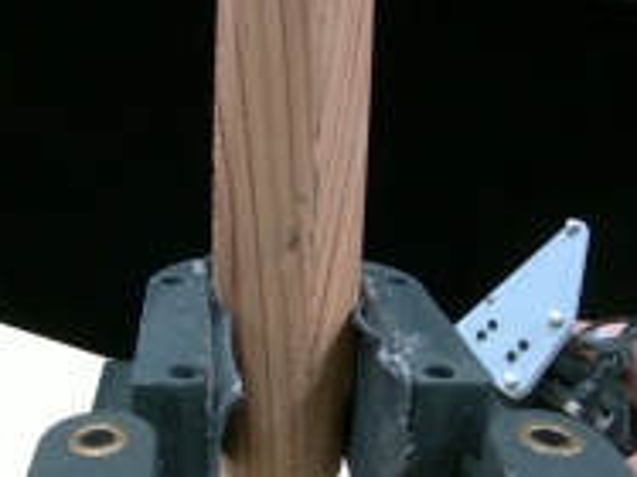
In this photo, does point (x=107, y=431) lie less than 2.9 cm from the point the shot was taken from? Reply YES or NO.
NO
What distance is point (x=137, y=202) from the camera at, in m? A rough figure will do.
1.17 m
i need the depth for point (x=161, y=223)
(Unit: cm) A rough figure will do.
117 cm
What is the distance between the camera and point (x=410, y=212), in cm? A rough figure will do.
113 cm
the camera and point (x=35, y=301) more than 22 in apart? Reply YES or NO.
YES
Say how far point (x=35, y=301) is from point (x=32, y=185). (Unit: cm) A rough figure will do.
21 cm
